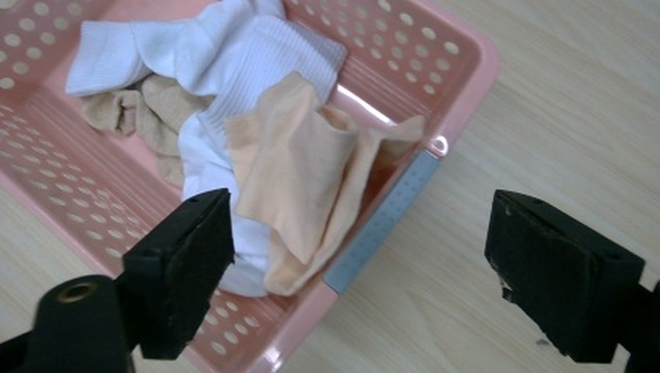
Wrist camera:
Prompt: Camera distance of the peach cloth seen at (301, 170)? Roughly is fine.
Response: Roughly 176 millimeters from the viewpoint.

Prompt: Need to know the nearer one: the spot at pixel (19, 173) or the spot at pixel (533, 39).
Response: The spot at pixel (19, 173) is nearer the lens.

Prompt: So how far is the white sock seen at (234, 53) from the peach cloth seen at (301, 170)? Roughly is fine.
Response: Straight line: 118 millimeters.

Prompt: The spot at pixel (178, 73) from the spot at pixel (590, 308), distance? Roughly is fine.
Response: My estimate is 236 millimeters.

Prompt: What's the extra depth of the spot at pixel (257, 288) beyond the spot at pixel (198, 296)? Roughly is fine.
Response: I'd say 154 millimeters.

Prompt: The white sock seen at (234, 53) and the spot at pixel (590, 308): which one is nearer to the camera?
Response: The spot at pixel (590, 308), I think.

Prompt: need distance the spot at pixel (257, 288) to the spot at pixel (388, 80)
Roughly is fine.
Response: Approximately 175 millimeters.

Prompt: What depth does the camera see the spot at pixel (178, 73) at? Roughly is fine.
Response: That's 220 millimeters.

